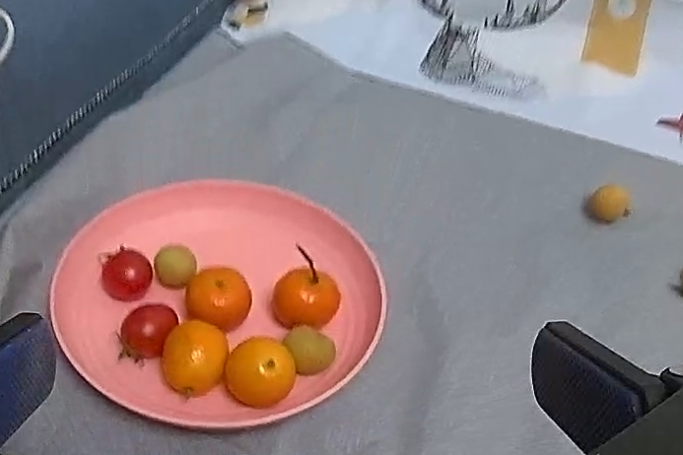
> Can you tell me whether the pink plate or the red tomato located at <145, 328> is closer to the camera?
red tomato
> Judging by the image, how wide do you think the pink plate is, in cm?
19.9
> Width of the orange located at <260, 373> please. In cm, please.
3.8
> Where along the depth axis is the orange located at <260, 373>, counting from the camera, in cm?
37.3
